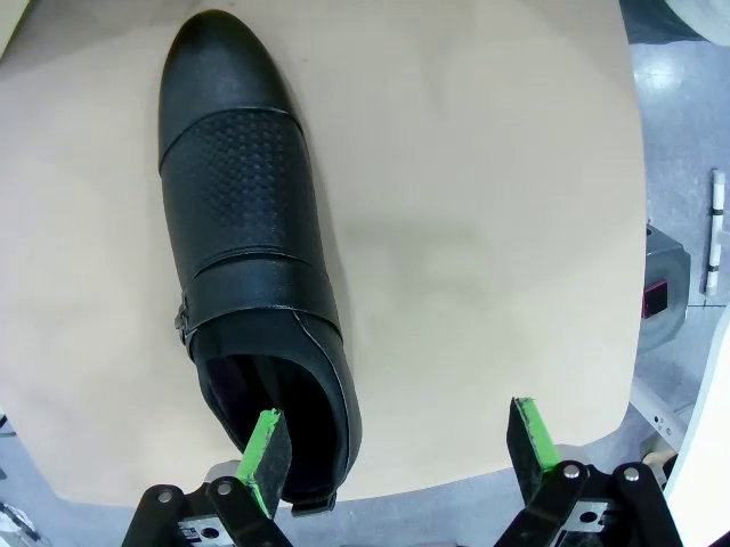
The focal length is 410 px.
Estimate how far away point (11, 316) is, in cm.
25.8
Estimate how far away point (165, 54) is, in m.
0.205
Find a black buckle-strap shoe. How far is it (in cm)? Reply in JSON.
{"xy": [257, 319], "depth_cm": 15.9}
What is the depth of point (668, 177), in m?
1.107
